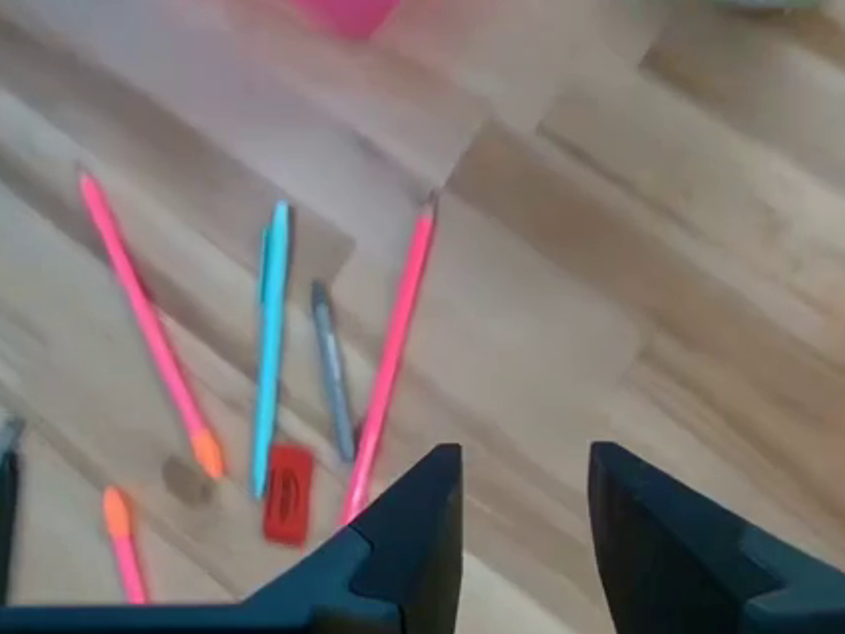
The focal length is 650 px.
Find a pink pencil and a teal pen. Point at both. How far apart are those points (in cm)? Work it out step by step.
Pink pencil: pixel (205, 444), depth: about 32.2 cm
Teal pen: pixel (275, 241), depth: about 31.6 cm
Difference across the image: about 10.7 cm
Depth difference = 32.2 - 31.6 = 0.6 cm
Straight-line distance = sqrt(difference across the image^2 + depth difference^2) = sqrt(10.7^2 + 0.6^2) = 10.7 cm
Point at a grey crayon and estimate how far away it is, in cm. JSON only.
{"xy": [10, 434], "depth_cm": 35.0}
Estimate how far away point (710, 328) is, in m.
0.282
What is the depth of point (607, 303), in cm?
29.1
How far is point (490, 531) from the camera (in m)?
0.299
